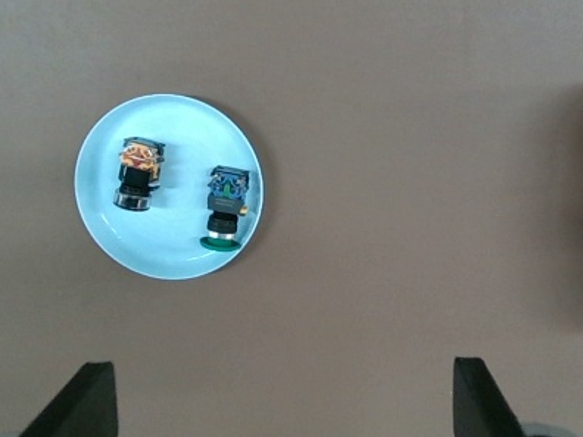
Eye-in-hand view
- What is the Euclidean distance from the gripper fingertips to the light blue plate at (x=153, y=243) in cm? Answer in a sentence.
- It measures 44.0 centimetres.
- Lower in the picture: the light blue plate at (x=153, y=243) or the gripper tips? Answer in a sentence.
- In the picture, the gripper tips appear lower than the light blue plate at (x=153, y=243).
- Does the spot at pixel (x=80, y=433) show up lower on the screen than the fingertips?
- Yes.
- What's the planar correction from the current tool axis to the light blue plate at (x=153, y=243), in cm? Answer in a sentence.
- It's 16.1 centimetres to the left and 6.3 centimetres down.
